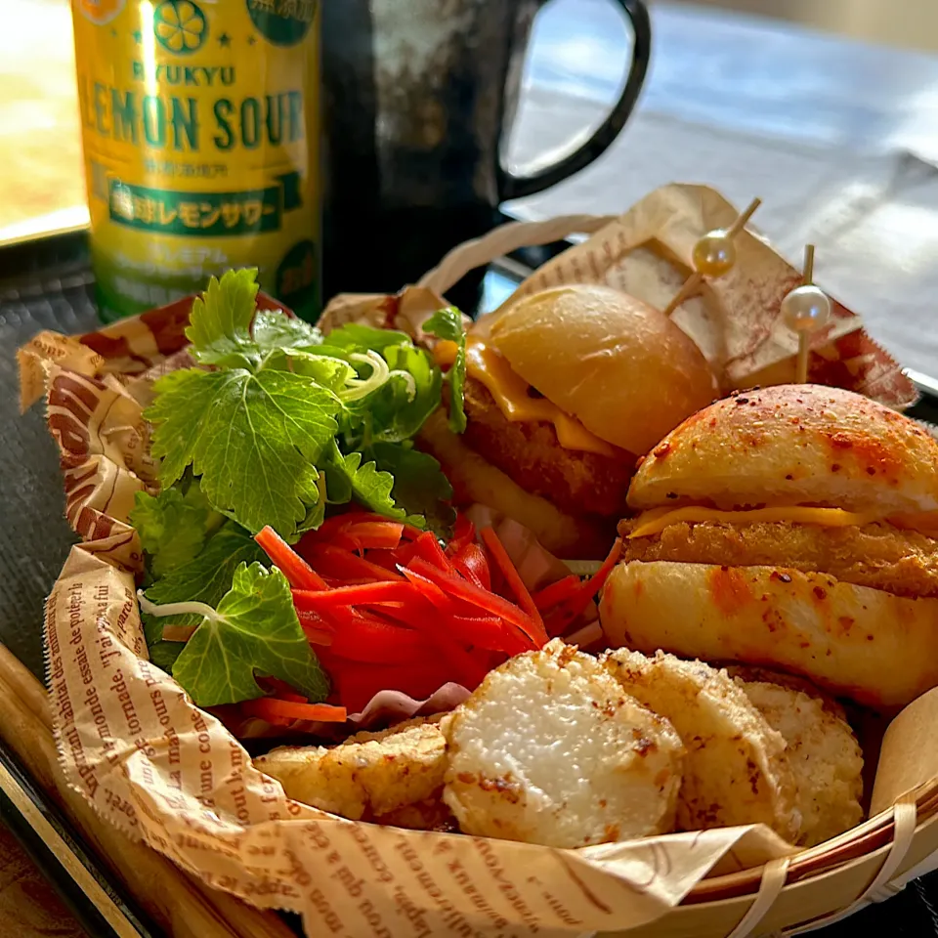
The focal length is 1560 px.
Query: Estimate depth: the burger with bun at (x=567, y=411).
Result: Looks like 39.1 centimeters.
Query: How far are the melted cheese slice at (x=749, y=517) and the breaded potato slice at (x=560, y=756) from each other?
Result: About 7.7 centimeters apart.
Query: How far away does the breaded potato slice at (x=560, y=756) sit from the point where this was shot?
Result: Approximately 29.6 centimeters.
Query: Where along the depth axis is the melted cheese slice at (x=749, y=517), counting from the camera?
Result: About 34.1 centimeters from the camera.
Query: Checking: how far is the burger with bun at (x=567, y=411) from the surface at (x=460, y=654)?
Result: About 7.5 centimeters, straight-line.
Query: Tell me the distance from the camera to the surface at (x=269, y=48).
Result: Close to 42.8 centimeters.
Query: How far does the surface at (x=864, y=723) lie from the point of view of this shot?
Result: Its depth is about 34.7 centimeters.
